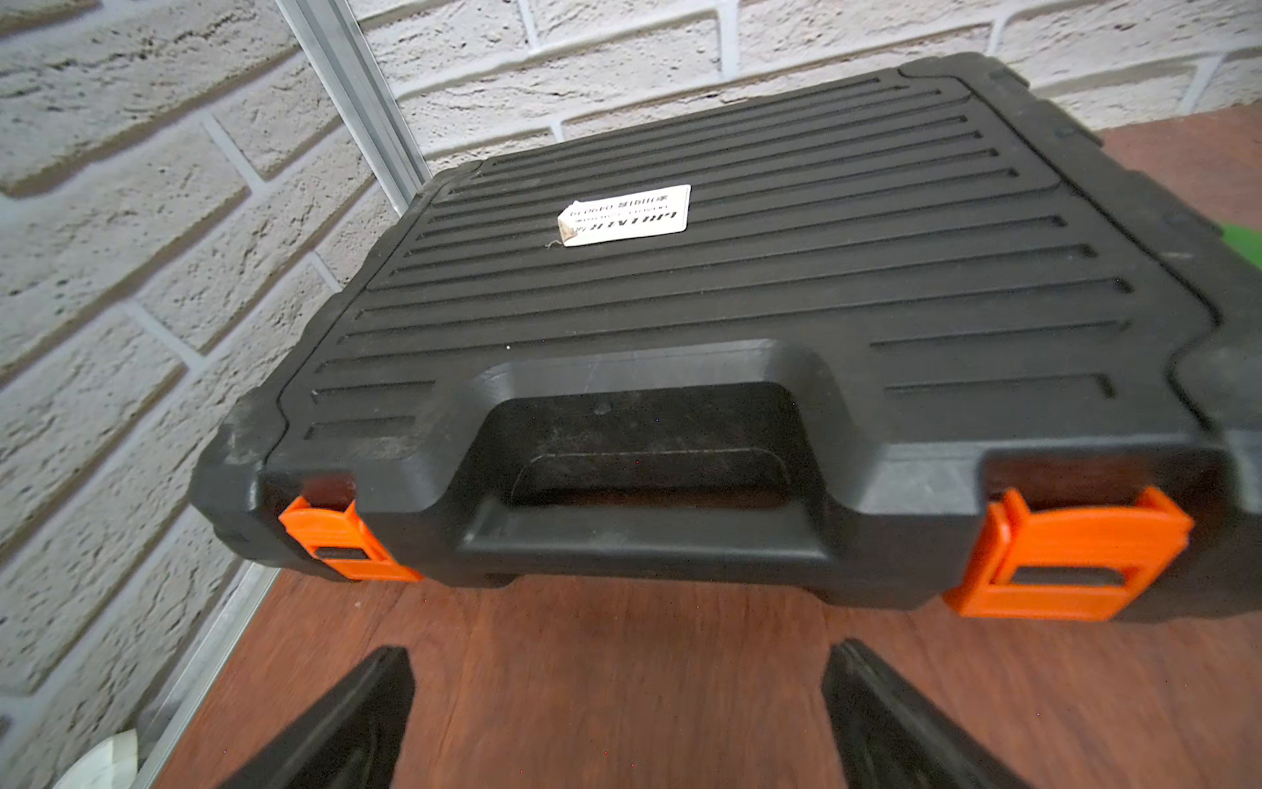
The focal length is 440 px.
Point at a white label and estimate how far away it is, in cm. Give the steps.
Location: (626, 214)
Edges: (558, 227), (688, 207)
Apparent size = sqrt((688 - 558)**2 + (227 - 207)**2) = 132 px
Physical size ~ 6.4 cm
Distance = focal length * physical size / apparent size = 440 * 6.4 / 132 = 21.3 cm
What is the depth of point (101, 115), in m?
0.226
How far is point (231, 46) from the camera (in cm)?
28.5
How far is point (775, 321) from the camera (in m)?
0.147
